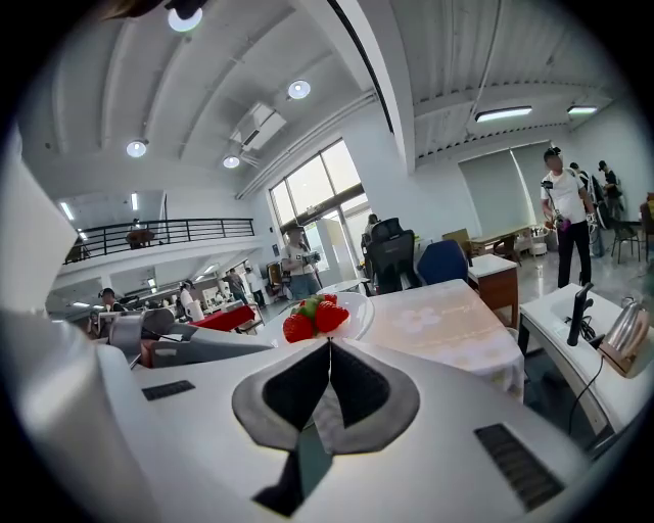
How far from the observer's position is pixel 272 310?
14.550ft

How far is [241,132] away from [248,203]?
10.642 feet

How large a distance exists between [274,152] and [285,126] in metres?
0.997

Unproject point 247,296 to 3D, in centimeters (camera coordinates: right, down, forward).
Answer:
(-316.2, 132.1, 541.7)

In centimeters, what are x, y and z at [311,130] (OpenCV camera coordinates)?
(-57.8, -395.0, 376.4)

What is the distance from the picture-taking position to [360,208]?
14.480 ft

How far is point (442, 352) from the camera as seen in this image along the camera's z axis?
31.4 centimetres

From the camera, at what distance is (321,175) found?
185.47 inches

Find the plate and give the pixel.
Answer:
(360, 311)

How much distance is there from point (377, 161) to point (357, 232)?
2072 millimetres

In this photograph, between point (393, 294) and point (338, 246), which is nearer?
point (393, 294)

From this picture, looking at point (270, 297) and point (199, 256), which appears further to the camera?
point (270, 297)

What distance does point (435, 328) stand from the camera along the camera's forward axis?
1.406ft

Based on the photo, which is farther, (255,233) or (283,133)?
(255,233)

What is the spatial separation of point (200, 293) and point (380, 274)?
7.424 meters

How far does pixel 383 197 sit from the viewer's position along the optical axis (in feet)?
12.111

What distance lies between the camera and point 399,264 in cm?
143.0

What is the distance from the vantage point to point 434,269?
3.846ft
